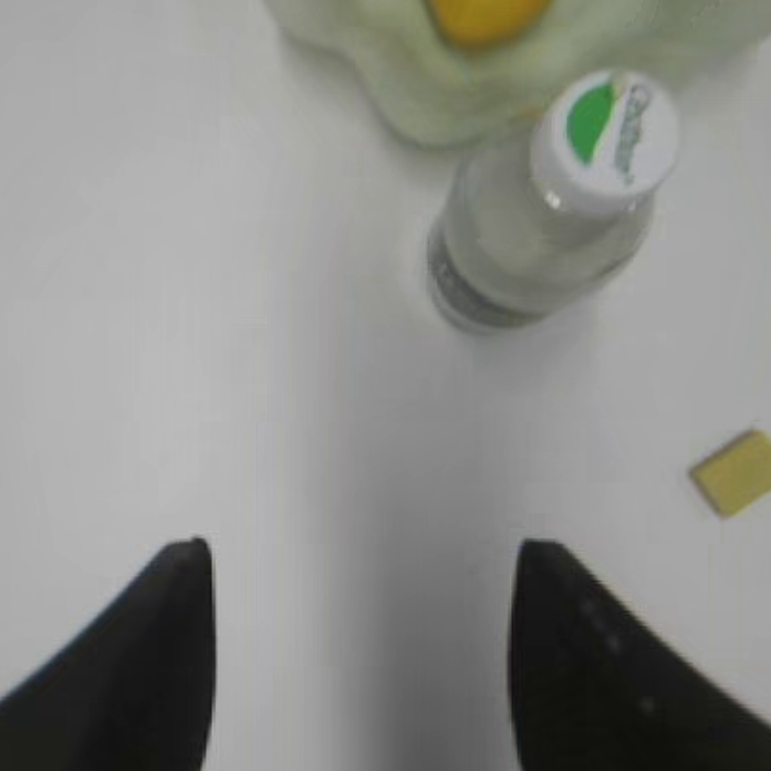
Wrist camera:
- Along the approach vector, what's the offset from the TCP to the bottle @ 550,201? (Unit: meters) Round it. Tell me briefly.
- Still 0.14 meters.
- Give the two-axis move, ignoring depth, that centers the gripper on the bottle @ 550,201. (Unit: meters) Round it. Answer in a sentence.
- Move 0.05 meters right and 0.02 meters up.
